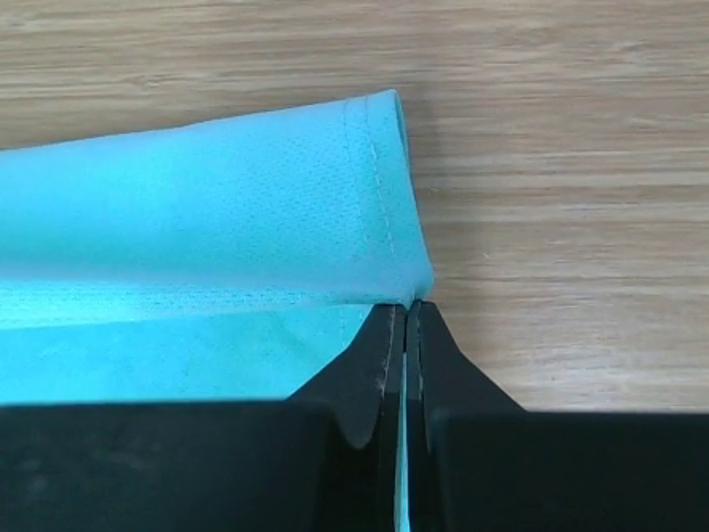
Q: depth of the spot at pixel [257, 209]
Use centimetres. Leave out the unit.
A: 18.5
Q: need distance the spot at pixel [657, 166] to the spot at pixel [137, 322]
Use centimetres. Leave out the unit.
A: 16.9
Q: distance the spot at pixel [583, 324] and the spot at pixel [313, 327]
Use centimetres. Leave out the unit.
A: 8.3
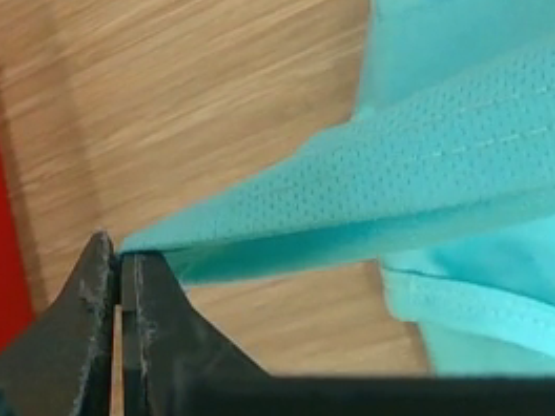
Q: depth of the spot at pixel [549, 314]
Use centimetres. Leave out the unit.
A: 24.8
Q: need distance the spot at pixel [549, 314] to the spot at pixel [497, 295]
Use centimetres. Leave out the unit.
A: 1.4
Q: distance the spot at pixel [59, 370] and the spot at pixel [225, 181]
Use centimetres. Leave out the unit.
A: 20.8
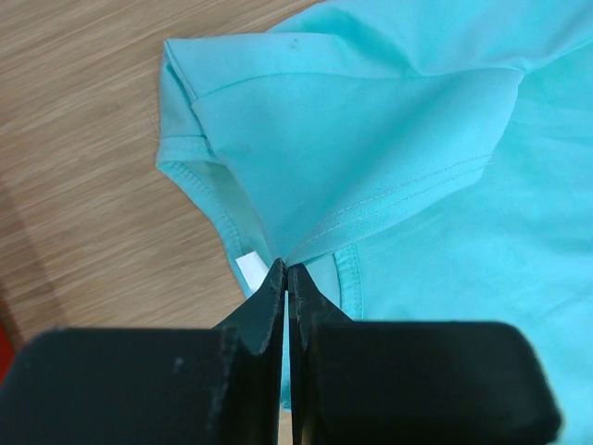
Q: depth of the spot at pixel [437, 239]
Use centimetres. Leave out the unit.
A: 23.1
Q: need distance the spot at pixel [14, 247] to the spot at pixel [437, 84]
Use centimetres. Leave out the unit.
A: 29.4
Q: distance the spot at pixel [186, 98] and the spot at pixel [443, 85]
Use centimetres. Leave out the unit.
A: 15.9
